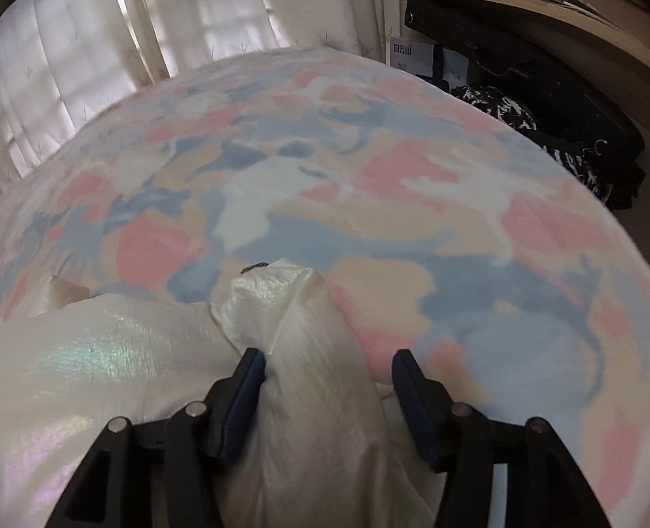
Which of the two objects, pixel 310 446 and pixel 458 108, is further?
pixel 458 108

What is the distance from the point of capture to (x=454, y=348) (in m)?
0.133

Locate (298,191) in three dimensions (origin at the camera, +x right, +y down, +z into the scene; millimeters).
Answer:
(-22, -59, 225)

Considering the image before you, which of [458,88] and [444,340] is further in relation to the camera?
[458,88]

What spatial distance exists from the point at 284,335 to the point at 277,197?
0.447 ft

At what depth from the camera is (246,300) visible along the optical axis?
13.5 cm

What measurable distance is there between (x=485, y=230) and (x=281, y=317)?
6.08 inches

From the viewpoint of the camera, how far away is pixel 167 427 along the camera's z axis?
0.062 meters

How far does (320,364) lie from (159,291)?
0.143 m

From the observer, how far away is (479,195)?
0.202m

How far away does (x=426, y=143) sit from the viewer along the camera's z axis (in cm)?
25.5

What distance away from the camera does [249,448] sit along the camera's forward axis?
0.086 m

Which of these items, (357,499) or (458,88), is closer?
(357,499)

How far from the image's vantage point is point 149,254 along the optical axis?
0.207 meters

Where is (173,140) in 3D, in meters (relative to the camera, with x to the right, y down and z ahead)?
(-0.214, -0.180, 0.331)

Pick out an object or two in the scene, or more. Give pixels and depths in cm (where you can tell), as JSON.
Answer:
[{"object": "wooden shelf", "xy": [556, 16]}, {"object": "garment", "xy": [309, 333], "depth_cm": 11.9}]

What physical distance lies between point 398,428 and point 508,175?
24.3 centimetres

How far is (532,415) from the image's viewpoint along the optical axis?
0.101m
